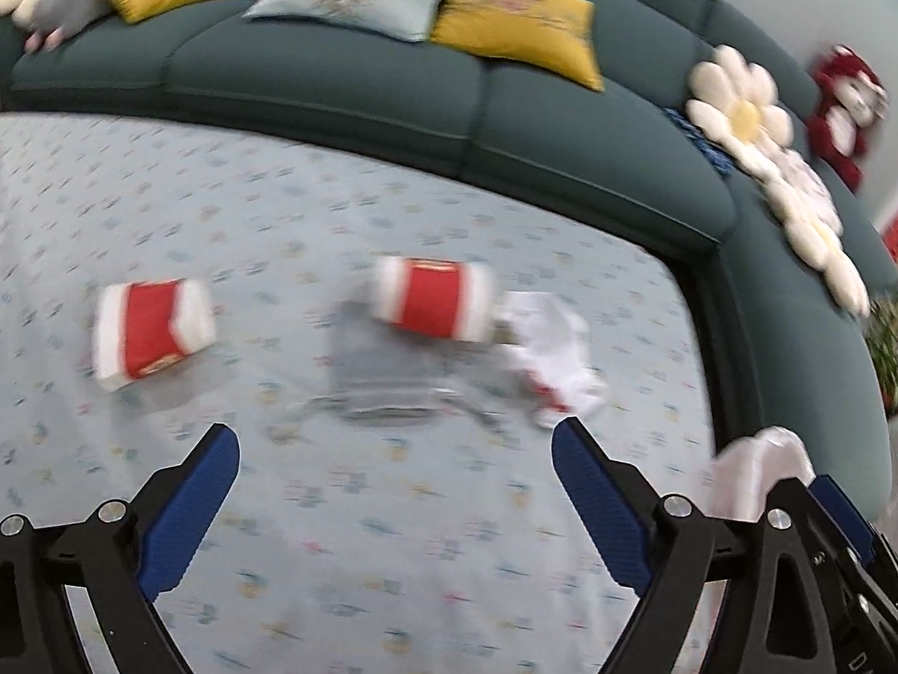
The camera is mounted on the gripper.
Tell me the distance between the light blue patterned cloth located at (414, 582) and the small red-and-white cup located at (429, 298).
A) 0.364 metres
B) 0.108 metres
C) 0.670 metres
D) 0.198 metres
D)
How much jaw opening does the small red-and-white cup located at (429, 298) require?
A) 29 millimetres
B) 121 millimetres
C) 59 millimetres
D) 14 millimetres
C)
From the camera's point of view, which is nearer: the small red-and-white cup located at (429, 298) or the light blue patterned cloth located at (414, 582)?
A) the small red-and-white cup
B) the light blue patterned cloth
B)
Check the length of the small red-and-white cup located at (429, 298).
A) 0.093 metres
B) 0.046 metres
A)
